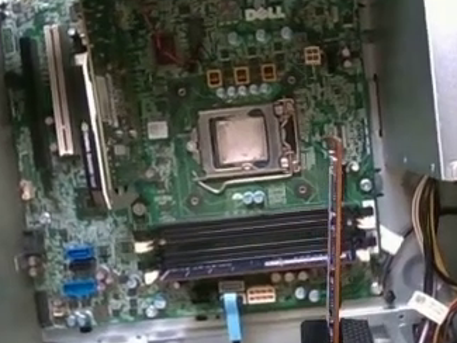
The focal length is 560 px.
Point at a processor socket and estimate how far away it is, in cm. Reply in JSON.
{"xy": [246, 139], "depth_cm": 37.6}
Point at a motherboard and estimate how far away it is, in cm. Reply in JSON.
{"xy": [177, 114], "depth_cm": 38.0}
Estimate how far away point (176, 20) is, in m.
0.376
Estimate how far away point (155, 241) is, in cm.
37.4
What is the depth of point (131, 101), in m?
0.363
